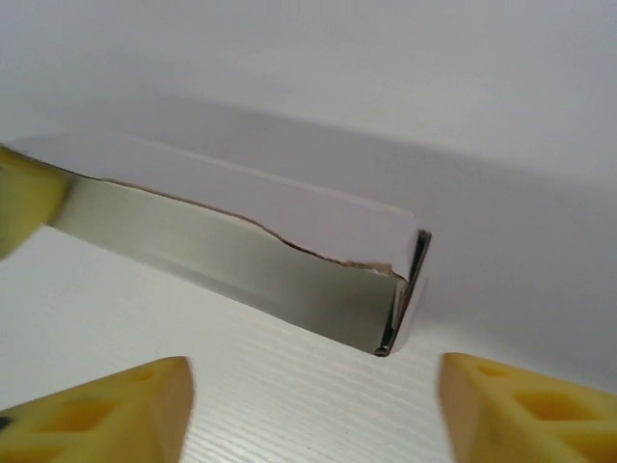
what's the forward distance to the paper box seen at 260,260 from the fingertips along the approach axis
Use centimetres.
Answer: 13.1
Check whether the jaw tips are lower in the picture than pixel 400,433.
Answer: no
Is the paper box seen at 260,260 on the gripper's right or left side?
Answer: left
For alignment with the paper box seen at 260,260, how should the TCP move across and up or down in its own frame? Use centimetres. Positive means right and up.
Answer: (-3.2, -4.5)
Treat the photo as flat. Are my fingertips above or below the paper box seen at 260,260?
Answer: below
